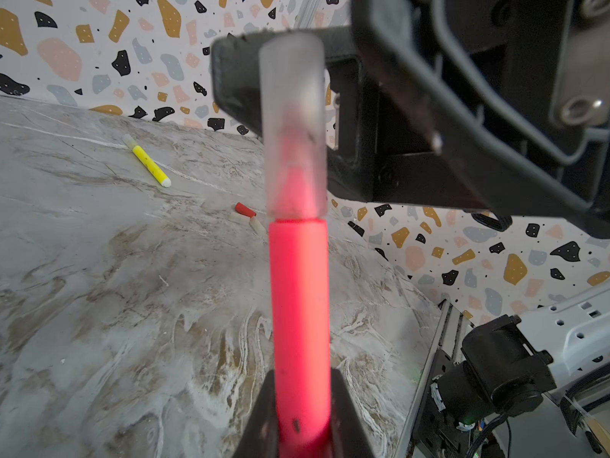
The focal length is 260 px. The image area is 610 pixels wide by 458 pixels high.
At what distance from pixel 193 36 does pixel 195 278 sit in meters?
0.53

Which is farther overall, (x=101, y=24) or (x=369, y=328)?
(x=101, y=24)

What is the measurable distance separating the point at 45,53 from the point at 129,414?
56.0 centimetres

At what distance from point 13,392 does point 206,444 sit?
142 mm

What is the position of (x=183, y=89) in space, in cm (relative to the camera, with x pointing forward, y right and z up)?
(63.7, -29.2, 31.1)

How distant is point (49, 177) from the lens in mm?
338

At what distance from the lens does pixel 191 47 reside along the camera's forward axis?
23.61 inches

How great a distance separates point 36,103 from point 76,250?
0.33 meters

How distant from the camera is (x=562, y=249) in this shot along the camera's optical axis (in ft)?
1.70

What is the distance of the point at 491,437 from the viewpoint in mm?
369

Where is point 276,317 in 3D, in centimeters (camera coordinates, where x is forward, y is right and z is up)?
(6.6, -0.7, -2.2)

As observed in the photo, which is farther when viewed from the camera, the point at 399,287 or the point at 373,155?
the point at 399,287

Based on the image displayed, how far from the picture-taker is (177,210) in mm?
408

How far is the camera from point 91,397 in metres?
0.20

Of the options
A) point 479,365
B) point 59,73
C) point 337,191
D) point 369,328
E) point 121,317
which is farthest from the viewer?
point 59,73

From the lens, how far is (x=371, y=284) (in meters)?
0.53

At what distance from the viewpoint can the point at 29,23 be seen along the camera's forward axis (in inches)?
16.51
